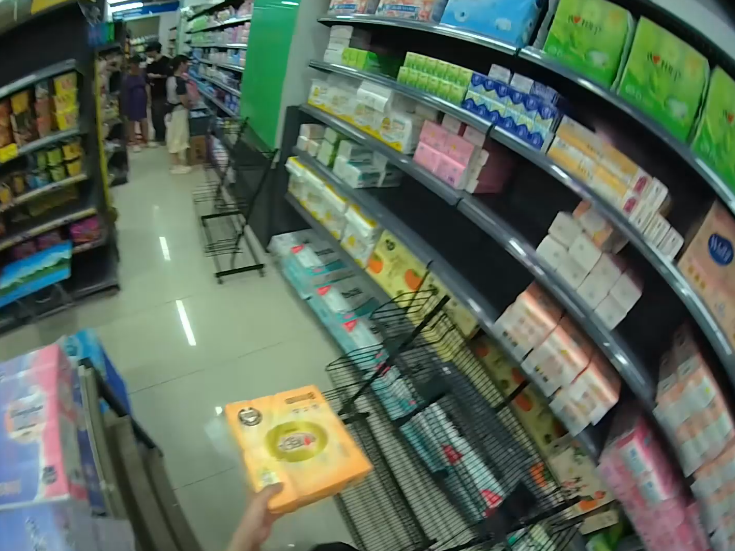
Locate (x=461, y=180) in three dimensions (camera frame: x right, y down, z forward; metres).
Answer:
(0.368, -0.371, 1.161)

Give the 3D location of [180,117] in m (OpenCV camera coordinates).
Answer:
(-2.477, -2.269, 3.436)

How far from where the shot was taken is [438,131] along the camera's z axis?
114.6 centimetres

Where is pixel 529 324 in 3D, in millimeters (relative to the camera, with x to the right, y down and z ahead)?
(549, 149, 965)

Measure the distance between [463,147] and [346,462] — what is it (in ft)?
3.621

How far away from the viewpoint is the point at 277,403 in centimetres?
67.1

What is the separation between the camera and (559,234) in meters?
0.893

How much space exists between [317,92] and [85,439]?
2.064m

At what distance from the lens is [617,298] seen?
769mm

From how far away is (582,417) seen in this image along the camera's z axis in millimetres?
787

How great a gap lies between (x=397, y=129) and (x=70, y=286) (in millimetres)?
2354

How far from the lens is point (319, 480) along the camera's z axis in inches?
20.73

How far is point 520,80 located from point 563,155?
0.275 metres

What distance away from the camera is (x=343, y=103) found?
1.581 metres

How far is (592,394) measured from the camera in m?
0.770

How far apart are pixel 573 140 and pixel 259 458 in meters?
1.198

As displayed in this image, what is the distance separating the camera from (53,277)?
1234 mm
